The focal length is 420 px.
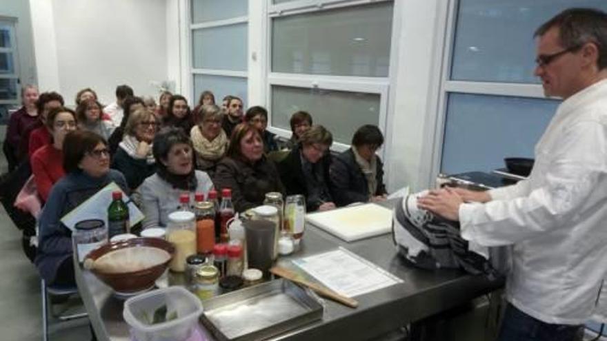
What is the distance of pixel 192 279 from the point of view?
1148 mm

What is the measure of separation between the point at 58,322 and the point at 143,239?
1463 millimetres

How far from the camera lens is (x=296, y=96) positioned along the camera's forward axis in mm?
4090

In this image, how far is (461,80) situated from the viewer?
8.59 ft

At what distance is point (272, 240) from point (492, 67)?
1.90 meters

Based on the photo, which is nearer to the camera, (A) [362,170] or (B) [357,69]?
(A) [362,170]

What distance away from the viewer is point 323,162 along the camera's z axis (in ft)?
9.50

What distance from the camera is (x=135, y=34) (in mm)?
6383

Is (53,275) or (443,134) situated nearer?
(53,275)

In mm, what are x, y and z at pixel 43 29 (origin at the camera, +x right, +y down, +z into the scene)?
(-3500, -1901, 5590)

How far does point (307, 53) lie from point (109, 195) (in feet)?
9.00

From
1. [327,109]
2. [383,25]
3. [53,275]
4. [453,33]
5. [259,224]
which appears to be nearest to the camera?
[259,224]

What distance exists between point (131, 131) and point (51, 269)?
4.63ft

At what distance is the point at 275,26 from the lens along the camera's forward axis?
423 centimetres

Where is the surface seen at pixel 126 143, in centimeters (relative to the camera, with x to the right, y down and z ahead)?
(-121, -18, 284)

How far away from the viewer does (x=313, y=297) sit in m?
1.09

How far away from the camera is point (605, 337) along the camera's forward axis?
2.04 metres

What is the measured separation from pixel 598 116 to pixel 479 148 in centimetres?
165

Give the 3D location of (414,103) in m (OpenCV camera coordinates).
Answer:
(0.75, -0.45, 2.82)

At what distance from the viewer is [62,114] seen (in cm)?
262

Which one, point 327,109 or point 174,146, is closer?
point 174,146

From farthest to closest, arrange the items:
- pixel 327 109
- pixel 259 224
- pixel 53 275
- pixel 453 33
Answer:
pixel 327 109 > pixel 453 33 > pixel 53 275 > pixel 259 224

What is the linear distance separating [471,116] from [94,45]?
561 cm
